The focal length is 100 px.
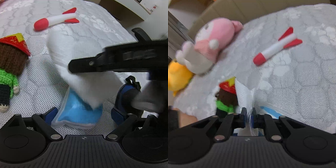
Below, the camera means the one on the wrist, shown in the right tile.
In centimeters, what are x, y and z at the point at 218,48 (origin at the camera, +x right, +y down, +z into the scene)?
(-18.6, -20.0, 49.3)

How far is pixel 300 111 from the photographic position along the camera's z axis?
6.81 inches

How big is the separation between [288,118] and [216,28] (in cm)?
54.2

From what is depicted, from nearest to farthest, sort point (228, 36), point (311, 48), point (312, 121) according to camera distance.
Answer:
1. point (312, 121)
2. point (311, 48)
3. point (228, 36)

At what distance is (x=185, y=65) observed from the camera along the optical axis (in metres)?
0.473

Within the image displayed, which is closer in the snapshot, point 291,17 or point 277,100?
point 277,100

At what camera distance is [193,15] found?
0.899 m

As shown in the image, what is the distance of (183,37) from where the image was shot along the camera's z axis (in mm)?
1371

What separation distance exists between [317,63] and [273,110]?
0.540ft

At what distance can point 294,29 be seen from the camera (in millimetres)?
323

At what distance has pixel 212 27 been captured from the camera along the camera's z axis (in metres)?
0.436

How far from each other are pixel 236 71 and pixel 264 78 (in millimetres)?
134

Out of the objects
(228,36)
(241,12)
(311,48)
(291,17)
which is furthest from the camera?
(241,12)

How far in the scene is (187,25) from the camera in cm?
87.9

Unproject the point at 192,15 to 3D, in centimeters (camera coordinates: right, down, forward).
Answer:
(-81.5, -96.8, 88.5)

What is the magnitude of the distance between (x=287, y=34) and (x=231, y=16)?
0.633 metres

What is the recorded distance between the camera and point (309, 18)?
31.3 cm

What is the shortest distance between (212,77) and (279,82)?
33.8 cm

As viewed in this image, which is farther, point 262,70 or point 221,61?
point 221,61

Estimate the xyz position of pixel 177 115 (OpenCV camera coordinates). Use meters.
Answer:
(-0.128, 0.053, 0.122)

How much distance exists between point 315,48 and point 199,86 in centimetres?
55.1

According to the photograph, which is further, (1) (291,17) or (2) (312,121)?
(1) (291,17)

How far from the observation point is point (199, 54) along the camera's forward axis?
0.409m
